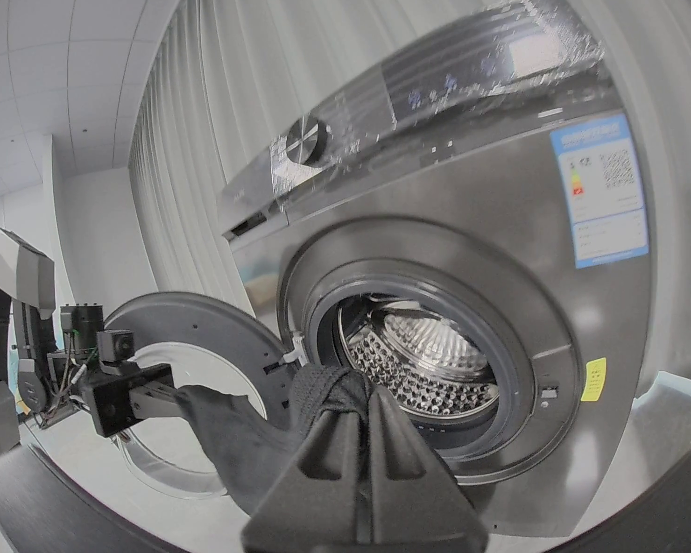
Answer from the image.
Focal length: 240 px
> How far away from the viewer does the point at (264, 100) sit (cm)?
78.6 centimetres
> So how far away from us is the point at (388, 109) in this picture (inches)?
7.5 inches
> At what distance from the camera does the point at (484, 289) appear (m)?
0.214 metres
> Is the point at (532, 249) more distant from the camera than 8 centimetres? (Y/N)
Y
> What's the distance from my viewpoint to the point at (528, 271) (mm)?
178 millimetres
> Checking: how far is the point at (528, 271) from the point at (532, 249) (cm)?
2.1 centimetres
